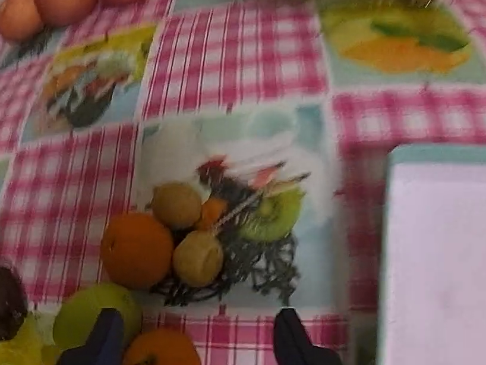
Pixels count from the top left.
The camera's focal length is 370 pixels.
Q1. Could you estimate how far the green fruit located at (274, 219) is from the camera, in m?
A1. 0.185 m

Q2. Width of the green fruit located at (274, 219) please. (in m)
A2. 0.021 m

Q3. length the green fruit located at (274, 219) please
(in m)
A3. 0.035 m

